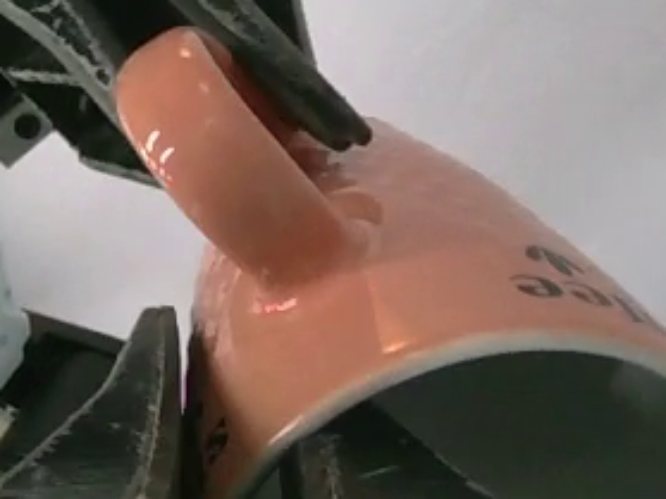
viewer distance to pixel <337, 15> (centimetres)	64.7
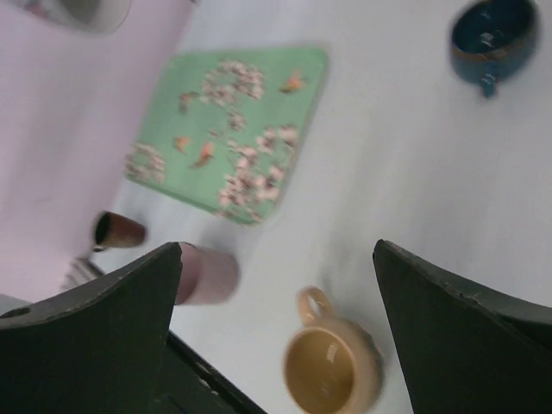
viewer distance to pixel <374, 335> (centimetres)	39.1
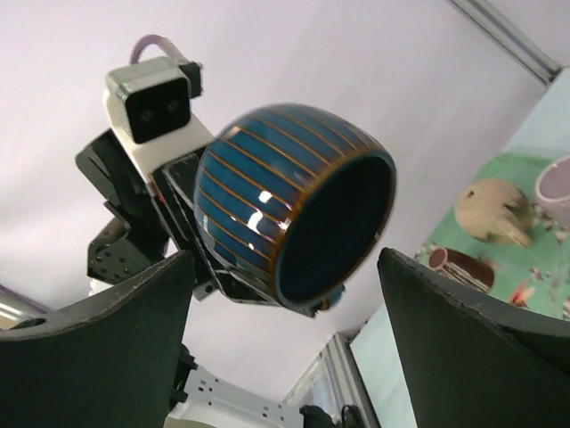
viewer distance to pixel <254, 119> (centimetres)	13.8
